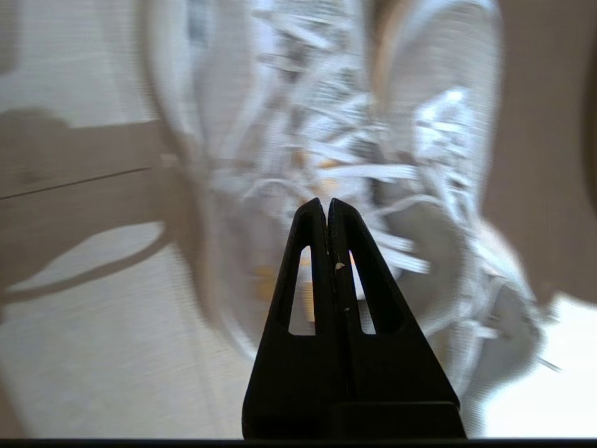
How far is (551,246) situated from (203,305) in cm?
29.6

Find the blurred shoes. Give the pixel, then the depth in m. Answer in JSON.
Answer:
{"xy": [328, 112], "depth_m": 0.234}

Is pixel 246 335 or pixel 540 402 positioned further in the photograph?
pixel 540 402

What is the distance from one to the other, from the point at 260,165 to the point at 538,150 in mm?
226

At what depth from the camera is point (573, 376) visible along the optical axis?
0.41m

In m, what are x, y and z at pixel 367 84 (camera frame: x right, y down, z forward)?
(0.041, -0.083, 0.240)

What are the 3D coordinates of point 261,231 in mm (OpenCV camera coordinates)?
(-23, 4, 244)

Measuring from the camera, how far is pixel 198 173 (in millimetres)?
230

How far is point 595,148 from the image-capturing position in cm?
34.3

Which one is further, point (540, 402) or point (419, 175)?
point (540, 402)

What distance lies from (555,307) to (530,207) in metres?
0.12

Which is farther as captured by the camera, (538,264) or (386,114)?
(538,264)

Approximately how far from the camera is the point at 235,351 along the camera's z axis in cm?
26.8

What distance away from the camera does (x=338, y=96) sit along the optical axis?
0.774 ft

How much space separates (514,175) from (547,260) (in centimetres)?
9.6

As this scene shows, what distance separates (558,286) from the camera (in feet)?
1.21

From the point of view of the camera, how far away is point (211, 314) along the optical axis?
10.02 inches

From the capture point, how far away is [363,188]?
9.66 inches
